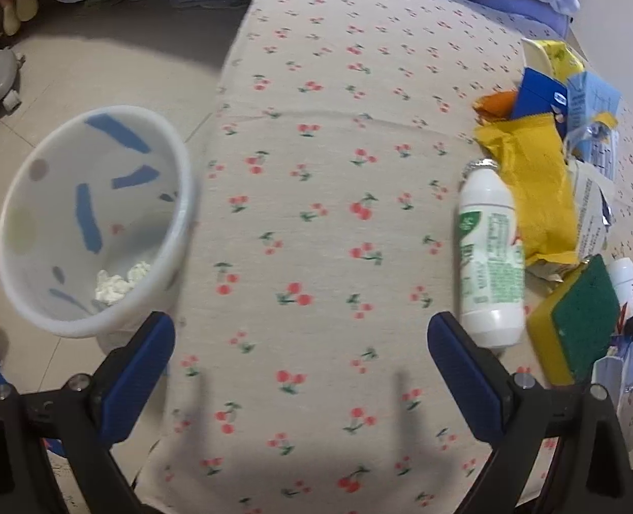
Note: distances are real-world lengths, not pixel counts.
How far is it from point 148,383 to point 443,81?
11.83 inches

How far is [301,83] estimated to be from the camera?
217 mm

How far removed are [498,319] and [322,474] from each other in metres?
0.124

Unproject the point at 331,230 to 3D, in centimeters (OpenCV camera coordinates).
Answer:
(0.9, -1.5, 18.0)

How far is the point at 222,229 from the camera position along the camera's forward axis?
180 mm

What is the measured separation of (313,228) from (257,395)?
0.098 m

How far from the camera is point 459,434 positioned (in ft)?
0.491

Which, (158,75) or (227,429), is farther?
(158,75)

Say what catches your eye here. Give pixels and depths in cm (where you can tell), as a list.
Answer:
- white bottle (488, 259): 16.0 cm
- green-yellow sponge (576, 316)
- cherry-print table (313, 193): 18.6 cm
- white trash bin (94, 219): 29.4 cm

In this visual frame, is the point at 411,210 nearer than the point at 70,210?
Yes

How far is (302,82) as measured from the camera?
8.58 inches

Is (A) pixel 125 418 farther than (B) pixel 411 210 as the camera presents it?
No

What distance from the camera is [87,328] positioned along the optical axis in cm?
15.3

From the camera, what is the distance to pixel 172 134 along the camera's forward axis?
200 mm

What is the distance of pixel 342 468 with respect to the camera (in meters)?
0.140

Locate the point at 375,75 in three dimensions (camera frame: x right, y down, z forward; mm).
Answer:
(50, -147, 222)

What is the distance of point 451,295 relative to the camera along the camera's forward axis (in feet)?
0.577

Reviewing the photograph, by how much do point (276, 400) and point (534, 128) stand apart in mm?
258
